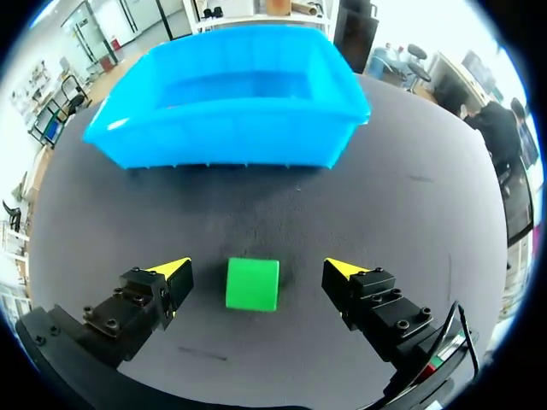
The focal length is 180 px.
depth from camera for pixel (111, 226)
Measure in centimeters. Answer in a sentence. Pixel (111, 226) appears at a camera distance of 13.6 centimeters.
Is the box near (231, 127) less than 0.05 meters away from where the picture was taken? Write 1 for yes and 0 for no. 0
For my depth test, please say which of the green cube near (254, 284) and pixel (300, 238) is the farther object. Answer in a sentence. Comparing pixel (300, 238) and the green cube near (254, 284), the more distant object is pixel (300, 238).
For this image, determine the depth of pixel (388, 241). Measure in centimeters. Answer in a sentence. From the lens, pixel (388, 241) is about 12.4 centimeters away.
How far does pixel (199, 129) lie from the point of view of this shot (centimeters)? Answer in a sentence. The camera is separated from pixel (199, 129) by 10.5 centimeters.
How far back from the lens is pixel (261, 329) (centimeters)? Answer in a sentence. Pixel (261, 329) appears at a camera distance of 10.7 centimeters.
